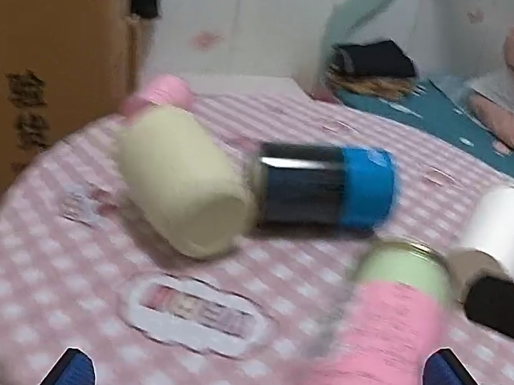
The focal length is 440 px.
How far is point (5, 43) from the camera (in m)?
0.89
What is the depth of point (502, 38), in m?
1.80
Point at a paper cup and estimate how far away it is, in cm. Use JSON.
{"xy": [501, 234], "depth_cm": 28.3}
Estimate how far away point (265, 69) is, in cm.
178.5
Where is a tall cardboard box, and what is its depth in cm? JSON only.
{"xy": [45, 60], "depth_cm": 93.9}
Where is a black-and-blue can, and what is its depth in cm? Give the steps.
Pixel: (303, 186)
Edges: (321, 225), (325, 145)
Span in the image = √((325 - 321)² + (225 - 145)²) = 80 px
Actual span ≈ 6.1 cm
Depth = focal length × actual span / span in the image = 440 × 6.1 / 80 = 33.5 cm
